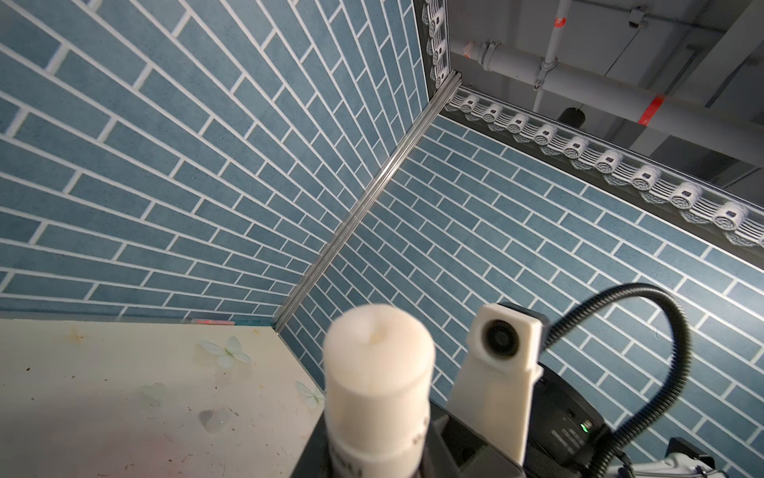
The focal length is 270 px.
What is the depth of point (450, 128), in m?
0.821
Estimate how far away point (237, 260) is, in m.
0.639
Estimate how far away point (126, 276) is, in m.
0.478
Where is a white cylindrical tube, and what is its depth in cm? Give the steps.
Location: (378, 342)
Edge pixels: (326, 391), (428, 391)
Span in pixels = 428 − 326 = 102 px
Physical span ≈ 2.1 cm
Distance from the camera = focal length × physical span ÷ span in pixels = 270 × 2.1 ÷ 102 = 5.6 cm
